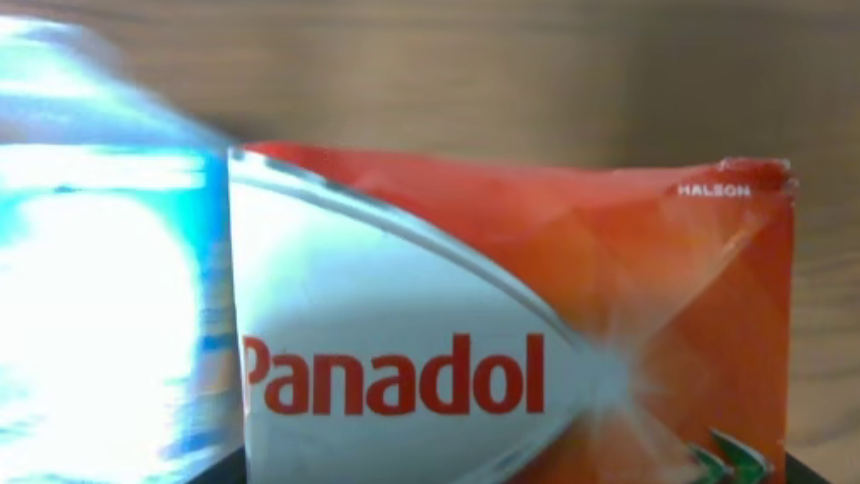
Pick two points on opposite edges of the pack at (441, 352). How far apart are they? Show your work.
Actual span ≈ 6.3 cm
Edges: (242, 352), (787, 352)
Apparent span = 787 − 242 = 545 px
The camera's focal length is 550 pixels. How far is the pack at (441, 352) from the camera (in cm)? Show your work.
Depth = focal length × actual span ÷ apparent span = 550 × 6.3 ÷ 545 = 6.4 cm
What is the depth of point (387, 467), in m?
0.06
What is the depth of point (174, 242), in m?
0.23
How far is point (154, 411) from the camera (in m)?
0.23
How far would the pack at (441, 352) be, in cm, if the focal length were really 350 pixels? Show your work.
Depth = focal length × actual span ÷ apparent span = 350 × 6.3 ÷ 545 = 4.0 cm
